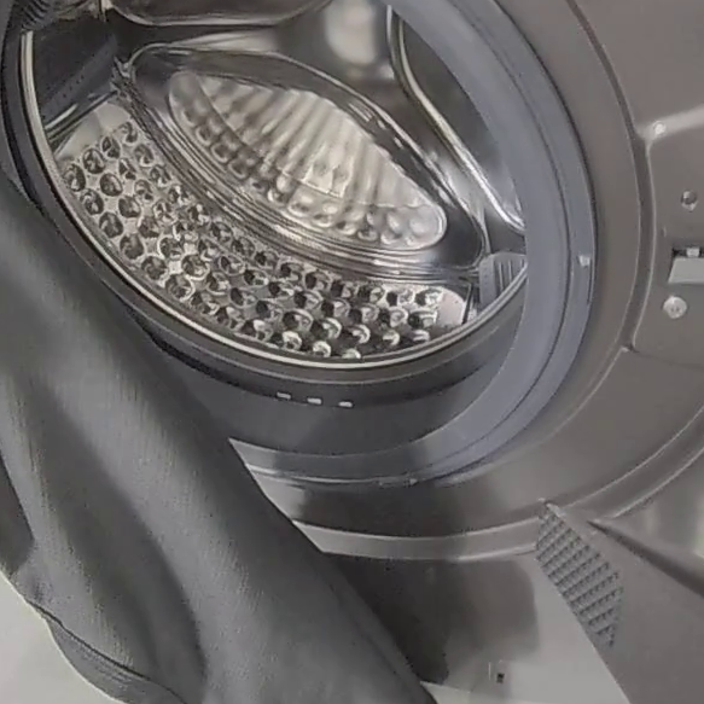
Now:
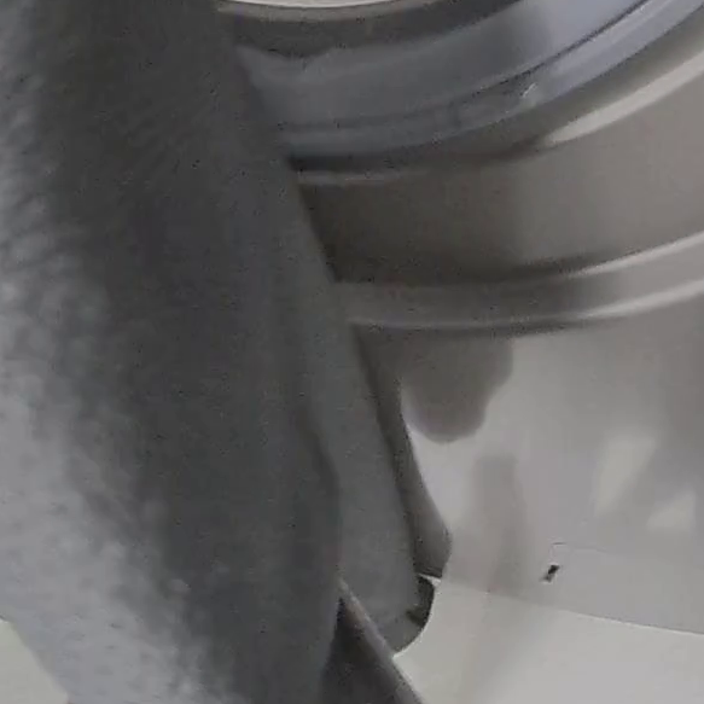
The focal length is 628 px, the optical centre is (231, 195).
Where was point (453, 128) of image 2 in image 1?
[378, 486]
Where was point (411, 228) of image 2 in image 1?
[367, 518]
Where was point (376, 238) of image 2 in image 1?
[350, 520]
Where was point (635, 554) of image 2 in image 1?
[548, 666]
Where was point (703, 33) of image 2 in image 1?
[484, 465]
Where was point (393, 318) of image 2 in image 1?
[365, 553]
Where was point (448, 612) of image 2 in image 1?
out of view
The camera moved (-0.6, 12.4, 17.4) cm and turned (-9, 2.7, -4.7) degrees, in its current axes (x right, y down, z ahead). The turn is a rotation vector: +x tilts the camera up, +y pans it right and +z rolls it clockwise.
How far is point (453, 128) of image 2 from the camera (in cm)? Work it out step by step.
Match in image 1: (378, 486)
Lens distortion: too large to triangulate
Depth: about 15.4 cm
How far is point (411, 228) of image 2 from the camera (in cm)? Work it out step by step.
Match in image 1: (367, 518)
Lens distortion: too large to triangulate
Depth: about 18.2 cm
